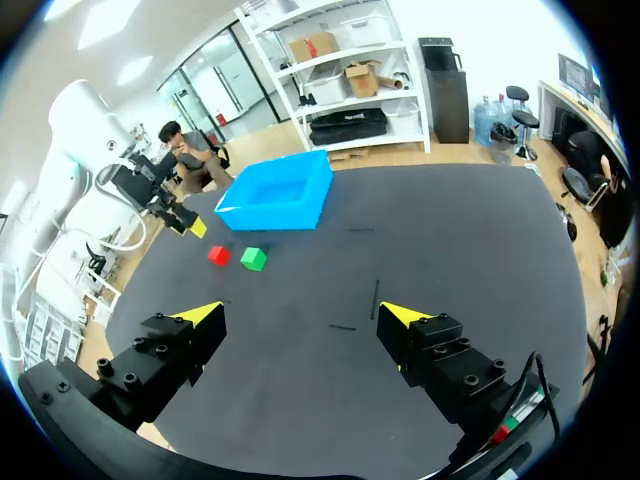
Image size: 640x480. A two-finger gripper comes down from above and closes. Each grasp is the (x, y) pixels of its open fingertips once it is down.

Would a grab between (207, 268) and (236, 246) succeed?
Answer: Yes

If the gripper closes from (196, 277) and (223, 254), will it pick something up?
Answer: No

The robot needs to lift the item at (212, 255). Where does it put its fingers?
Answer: [[212, 267], [230, 247]]

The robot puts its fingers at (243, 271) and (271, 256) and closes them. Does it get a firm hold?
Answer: Yes

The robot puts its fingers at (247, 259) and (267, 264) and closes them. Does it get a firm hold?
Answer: Yes

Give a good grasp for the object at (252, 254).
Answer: [[254, 247], [254, 280]]

